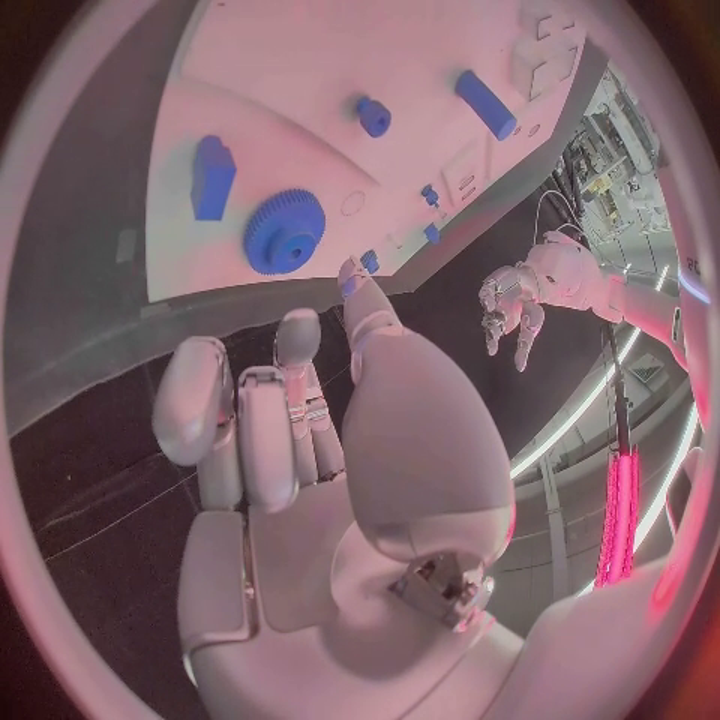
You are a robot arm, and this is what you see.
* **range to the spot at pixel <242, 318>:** 8.2 inches.
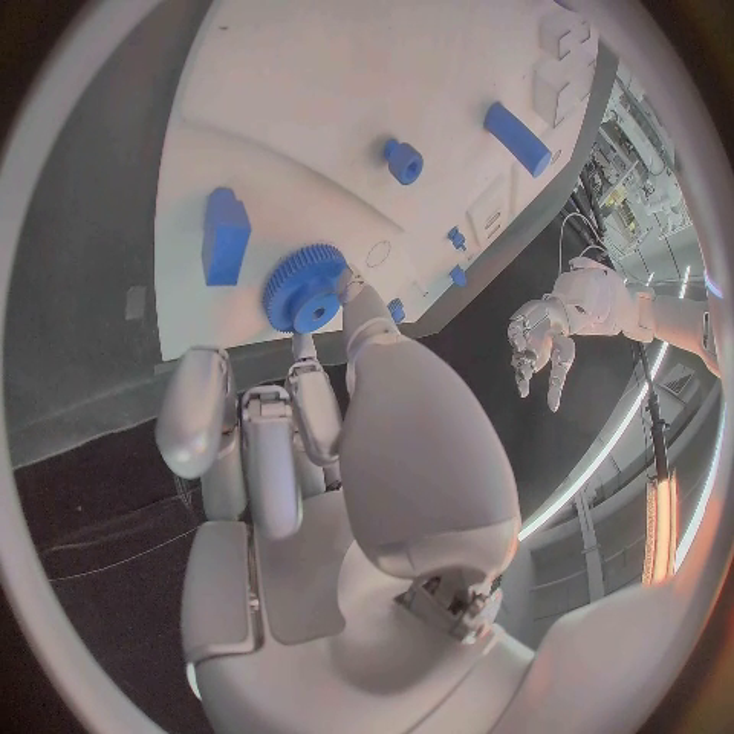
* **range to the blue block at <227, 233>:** 2.1 inches.
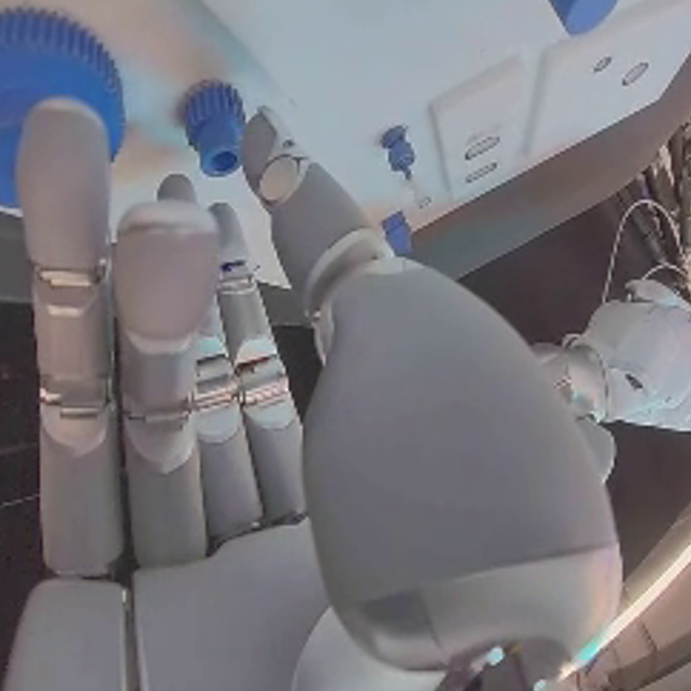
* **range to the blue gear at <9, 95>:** 2.6 inches.
